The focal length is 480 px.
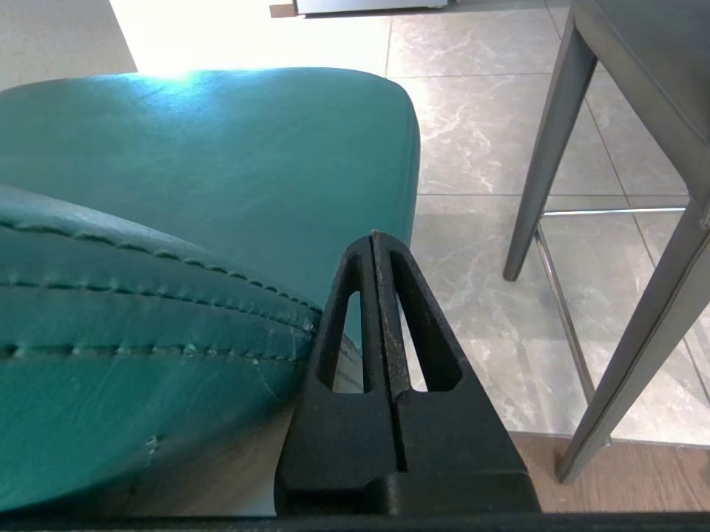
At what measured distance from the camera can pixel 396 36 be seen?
1877 mm

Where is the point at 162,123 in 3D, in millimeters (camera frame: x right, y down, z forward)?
(-156, -115, 377)

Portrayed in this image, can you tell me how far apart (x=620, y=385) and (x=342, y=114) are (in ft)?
1.494

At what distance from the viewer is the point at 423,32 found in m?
1.888

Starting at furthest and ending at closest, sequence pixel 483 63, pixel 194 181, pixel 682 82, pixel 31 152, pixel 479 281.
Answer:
pixel 483 63 > pixel 479 281 > pixel 682 82 > pixel 31 152 > pixel 194 181

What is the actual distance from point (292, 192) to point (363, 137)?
7.3 cm

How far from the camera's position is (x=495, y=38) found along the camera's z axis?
1.801 m

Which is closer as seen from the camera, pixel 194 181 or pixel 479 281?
pixel 194 181

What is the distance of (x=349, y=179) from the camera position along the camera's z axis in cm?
30.6

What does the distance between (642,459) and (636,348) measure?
0.396 m

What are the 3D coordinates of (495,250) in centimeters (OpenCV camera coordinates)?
(32.3, -3.7, 111.5)

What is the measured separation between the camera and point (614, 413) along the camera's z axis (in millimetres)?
608

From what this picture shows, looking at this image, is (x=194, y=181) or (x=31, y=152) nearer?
(x=194, y=181)

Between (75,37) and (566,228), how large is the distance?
110.7 cm

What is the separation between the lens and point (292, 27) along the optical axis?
2002 mm

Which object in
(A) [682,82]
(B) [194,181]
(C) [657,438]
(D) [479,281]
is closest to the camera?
(B) [194,181]

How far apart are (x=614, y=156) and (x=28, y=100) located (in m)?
1.344

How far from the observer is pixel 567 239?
1.125 meters

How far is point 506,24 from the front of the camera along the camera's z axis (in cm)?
186.6

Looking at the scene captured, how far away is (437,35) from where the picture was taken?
185.0 cm

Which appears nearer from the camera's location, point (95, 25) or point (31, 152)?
point (31, 152)

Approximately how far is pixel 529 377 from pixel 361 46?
1.453 m

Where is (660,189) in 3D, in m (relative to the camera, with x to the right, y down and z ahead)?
(0.761, -0.192, 1.216)
